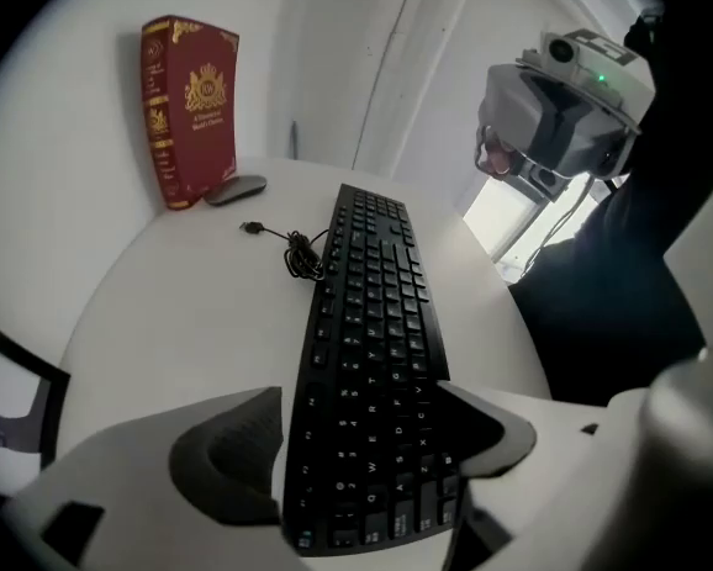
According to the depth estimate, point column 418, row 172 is 88.5 cm from the camera.
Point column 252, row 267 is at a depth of 18.3 cm.
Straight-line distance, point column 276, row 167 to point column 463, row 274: 42.7 cm.
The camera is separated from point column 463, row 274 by 26.4 cm.
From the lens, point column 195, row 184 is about 21.5 cm away.
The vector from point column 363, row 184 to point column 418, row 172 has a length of 71.1 cm.
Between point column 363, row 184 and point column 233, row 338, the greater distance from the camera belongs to point column 363, row 184.
